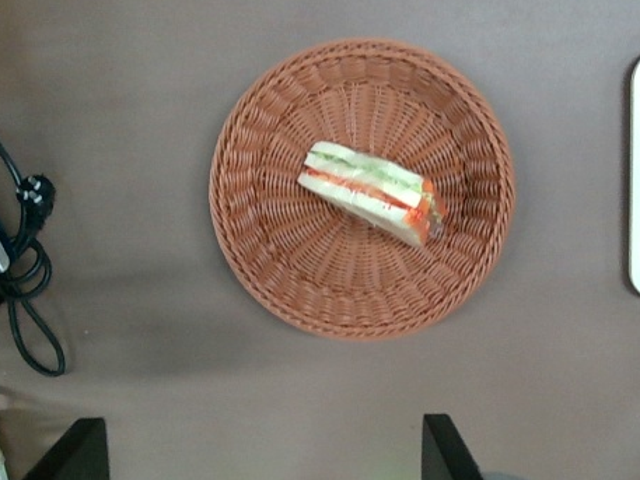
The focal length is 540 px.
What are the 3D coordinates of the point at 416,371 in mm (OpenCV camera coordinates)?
(112, 152, 624)

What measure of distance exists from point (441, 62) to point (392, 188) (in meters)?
0.133

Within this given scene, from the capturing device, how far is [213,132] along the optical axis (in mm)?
573

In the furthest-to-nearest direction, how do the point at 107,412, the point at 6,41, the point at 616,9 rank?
the point at 107,412 → the point at 6,41 → the point at 616,9

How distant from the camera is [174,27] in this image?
551mm

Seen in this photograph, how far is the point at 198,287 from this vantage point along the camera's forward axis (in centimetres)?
61.3

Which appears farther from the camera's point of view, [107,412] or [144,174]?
[107,412]

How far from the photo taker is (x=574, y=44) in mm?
536

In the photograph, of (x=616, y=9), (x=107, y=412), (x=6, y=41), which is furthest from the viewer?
(x=107, y=412)

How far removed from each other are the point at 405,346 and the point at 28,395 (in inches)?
17.85

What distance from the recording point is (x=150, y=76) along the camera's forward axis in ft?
1.849

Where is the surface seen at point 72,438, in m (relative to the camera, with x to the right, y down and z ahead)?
(-0.060, 0.048, 0.131)

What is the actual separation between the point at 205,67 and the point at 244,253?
195 millimetres

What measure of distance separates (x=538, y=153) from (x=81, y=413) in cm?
60.4

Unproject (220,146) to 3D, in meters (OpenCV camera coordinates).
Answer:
(-0.094, -0.089, 0.520)

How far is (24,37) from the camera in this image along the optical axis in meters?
0.561

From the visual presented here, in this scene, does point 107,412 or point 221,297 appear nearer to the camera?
point 221,297

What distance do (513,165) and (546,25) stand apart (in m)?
0.141

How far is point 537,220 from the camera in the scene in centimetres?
57.9

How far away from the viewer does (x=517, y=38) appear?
0.538 metres

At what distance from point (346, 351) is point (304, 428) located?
0.112 metres

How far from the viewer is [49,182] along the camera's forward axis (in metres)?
0.585

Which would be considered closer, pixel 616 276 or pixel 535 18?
pixel 535 18
